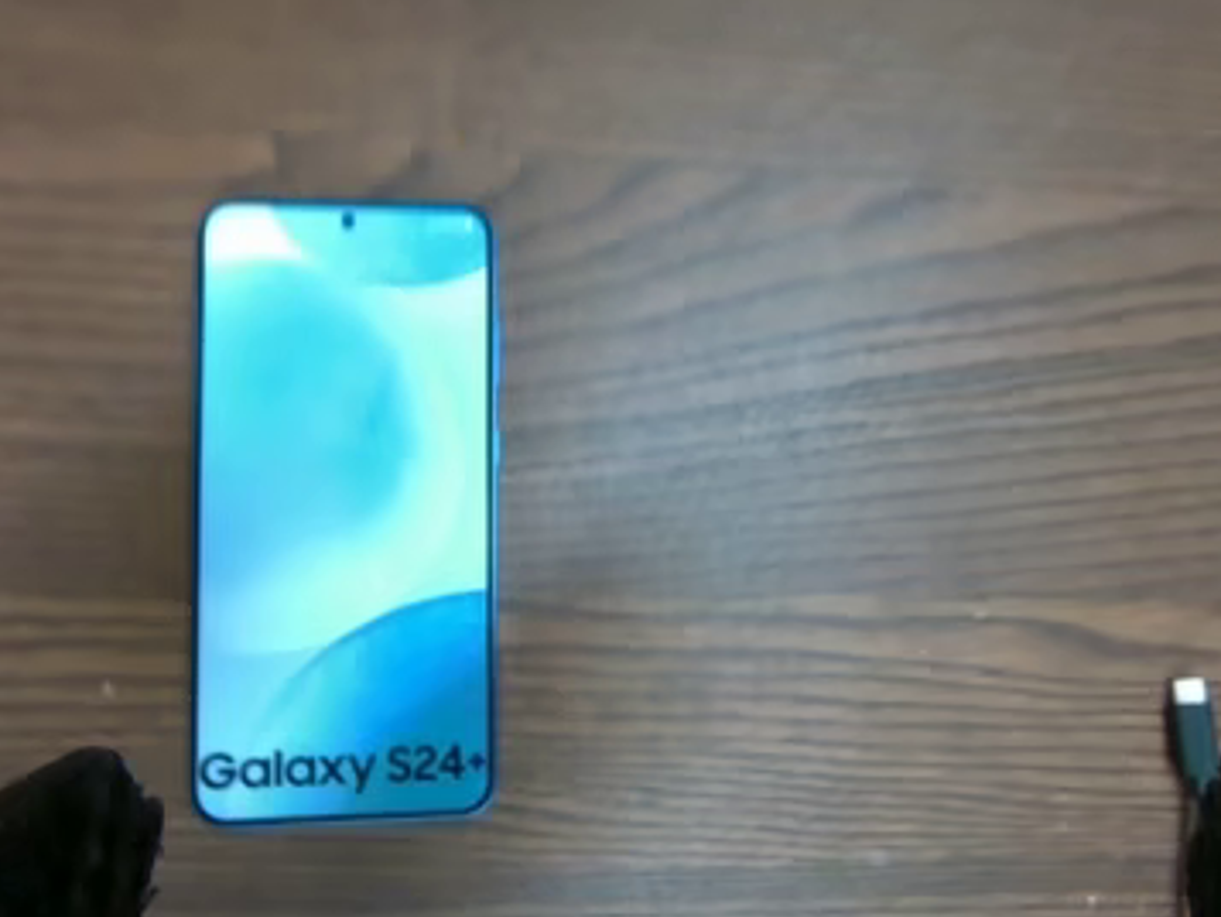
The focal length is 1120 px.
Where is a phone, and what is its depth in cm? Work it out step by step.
Pixel: (347, 285)
Edge pixels: (342, 820), (349, 208)
Span in pixels = √((349 − 342)² + (820 − 208)²) = 612 px
Real span ≈ 15.6 cm
Depth = focal length × real span / span in pixels = 1120 × 15.6 / 612 = 28.5 cm
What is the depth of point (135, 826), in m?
0.10
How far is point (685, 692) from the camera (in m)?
0.30
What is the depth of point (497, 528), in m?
0.30
